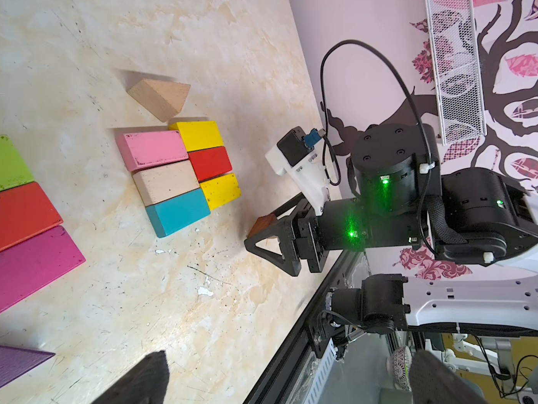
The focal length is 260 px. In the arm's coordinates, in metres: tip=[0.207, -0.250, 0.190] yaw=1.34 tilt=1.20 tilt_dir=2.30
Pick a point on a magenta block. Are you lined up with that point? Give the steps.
Magenta block: pixel (9, 271)
Where the gripper would land, going straight down: (81, 352)
Gap right in the picture ~ -0.055 m
Gap up in the picture ~ 0.043 m
Picture right, in the arm's axes = (cos(yaw), sin(yaw)) = (cos(1.34), sin(1.34)) = (0.229, 0.973)
Picture up, in the arm's axes = (-sin(yaw), cos(yaw)) = (-0.973, 0.229)
Move = gap right * picture right + gap up * picture up = -0.055 * (0.229, 0.973) + 0.043 * (-0.973, 0.229) = (-0.054, -0.044) m
Target = tip + move = (0.207, -0.250) + (-0.054, -0.044) = (0.153, -0.294) m
Length of the move = sqrt((-0.054)**2 + (-0.044)**2) = 0.070 m
Lined up (within 0.02 m)? 0.070 >= 0.02, so no
